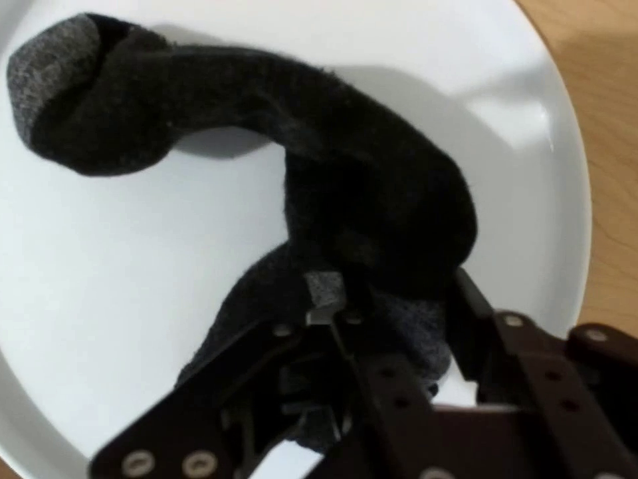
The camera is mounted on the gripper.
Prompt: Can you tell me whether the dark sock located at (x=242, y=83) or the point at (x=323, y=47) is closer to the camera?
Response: the dark sock located at (x=242, y=83)

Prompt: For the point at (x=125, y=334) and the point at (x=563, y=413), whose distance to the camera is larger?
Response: the point at (x=125, y=334)

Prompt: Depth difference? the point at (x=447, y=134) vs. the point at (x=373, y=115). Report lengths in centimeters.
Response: 7.9 cm

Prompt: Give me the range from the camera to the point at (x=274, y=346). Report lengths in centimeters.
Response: 11.2 cm

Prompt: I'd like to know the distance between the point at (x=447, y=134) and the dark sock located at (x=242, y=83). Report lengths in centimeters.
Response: 11.8 cm

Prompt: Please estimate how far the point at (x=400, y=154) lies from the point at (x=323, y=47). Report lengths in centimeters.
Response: 8.9 cm

